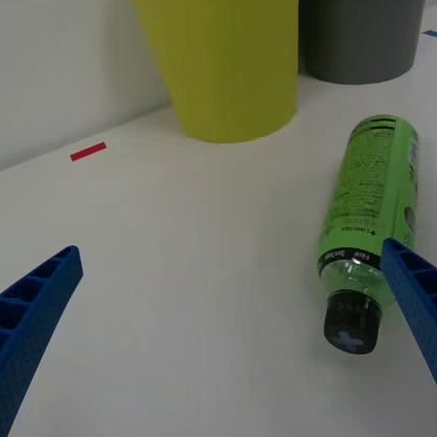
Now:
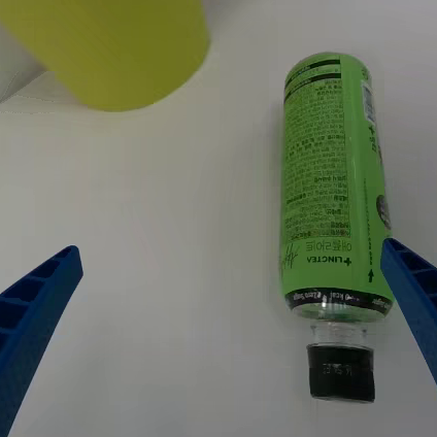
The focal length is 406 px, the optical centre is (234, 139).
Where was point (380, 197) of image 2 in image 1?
[409, 208]
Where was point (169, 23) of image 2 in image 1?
[271, 81]
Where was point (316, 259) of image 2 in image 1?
[349, 228]
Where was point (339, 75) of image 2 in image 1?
[393, 128]
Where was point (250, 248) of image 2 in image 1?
[296, 245]
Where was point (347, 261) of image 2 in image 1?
[373, 232]
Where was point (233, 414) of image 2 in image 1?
[253, 350]
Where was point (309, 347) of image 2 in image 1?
[329, 295]
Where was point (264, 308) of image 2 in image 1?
[297, 285]
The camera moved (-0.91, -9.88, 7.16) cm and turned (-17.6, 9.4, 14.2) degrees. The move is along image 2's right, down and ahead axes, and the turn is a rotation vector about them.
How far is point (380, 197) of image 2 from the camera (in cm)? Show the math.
Match in image 1: (409, 208)
Lens distortion: small
With the camera's turn undone = (409, 208) rotated by (17.6, -9.4, -14.2) degrees = (332, 48)
Disparity in y = 48 − 197 = -149 px
Pixels from centre = 48 − 139 = -91 px
Depth = (focal length × move down − pixels from centre × move ahead) ÷ disparity = (406 × (-9.88) − (-91) × 7.16) ÷ (-149) = (-4011.28 − (-651.56)) ÷ (-149) = -3359.72 ÷ (-149) = 22.5 cm
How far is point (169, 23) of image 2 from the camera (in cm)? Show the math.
Match in image 1: (271, 81)
Lens distortion: small
With the camera's turn undone = (271, 81) rotated by (17.6, -9.4, -14.2) degrees = (171, -55)
Disparity in y = -55 − 23 = -78 px
Pixels from centre = -55 − 139 = -194 px
Depth = (focal length × move down − pixels from centre × move ahead) ÷ disparity = (406 × (-9.88) − (-194) × 7.16) ÷ (-78) = (-4011.28 − (-1389.04)) ÷ (-78) = -2622.24 ÷ (-78) = 33.6 cm
